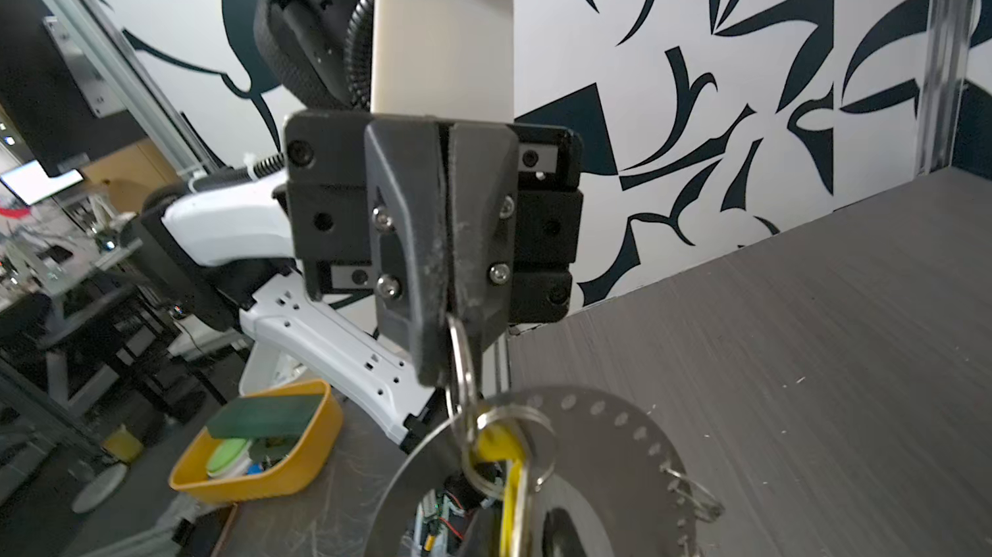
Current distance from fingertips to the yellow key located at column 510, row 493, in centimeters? about 1.4cm
